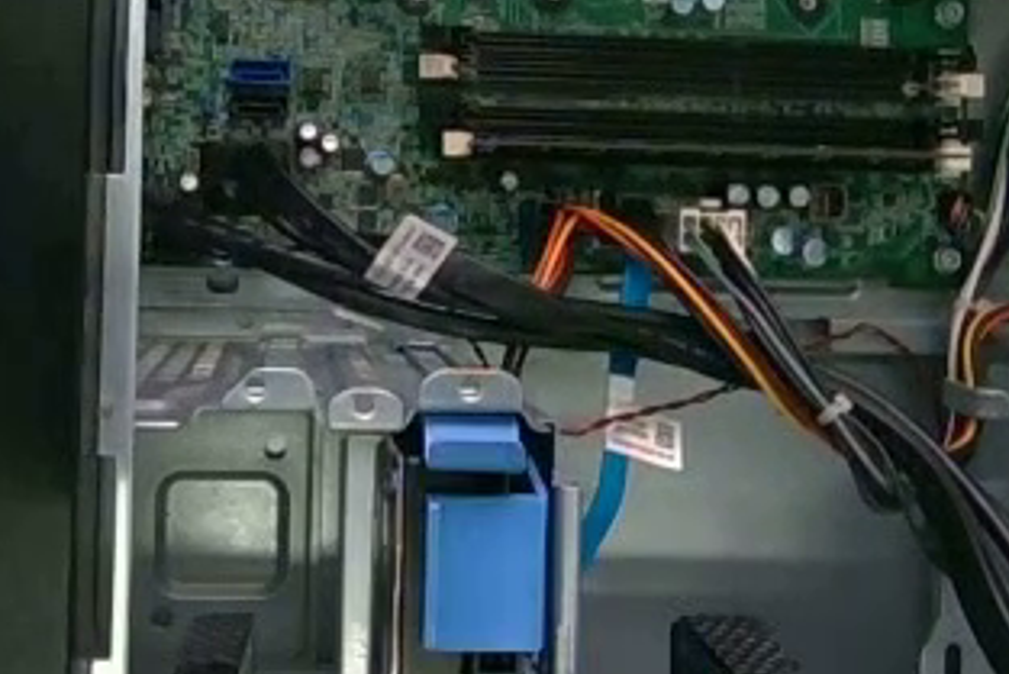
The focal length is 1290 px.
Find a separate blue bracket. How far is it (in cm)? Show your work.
Pixel: (481, 488)
Edges: (484, 413), (487, 648)
Size in the image = √((487 − 484)² + (648 − 413)²) = 235 px
Real size ≈ 4.0 cm
Depth = focal length × real size ÷ size in the image = 1290 × 4.0 ÷ 235 = 22.0 cm
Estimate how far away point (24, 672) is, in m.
0.19
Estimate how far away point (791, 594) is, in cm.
38.3
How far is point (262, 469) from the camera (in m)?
0.37
